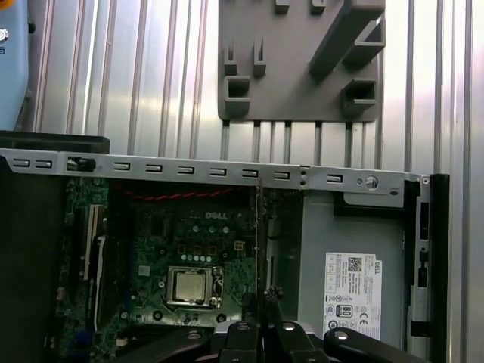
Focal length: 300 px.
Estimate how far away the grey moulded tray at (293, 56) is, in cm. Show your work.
Real size ≈ 20.3 cm
Opposite edges: (218, 60), (375, 60)
Size in the image = 375 − 218 = 157 px
Distance = focal length × real size ÷ size in the image = 300 × 20.3 ÷ 157 = 38.8 cm
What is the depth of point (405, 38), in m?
0.40
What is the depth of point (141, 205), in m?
0.36
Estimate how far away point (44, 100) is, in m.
0.37
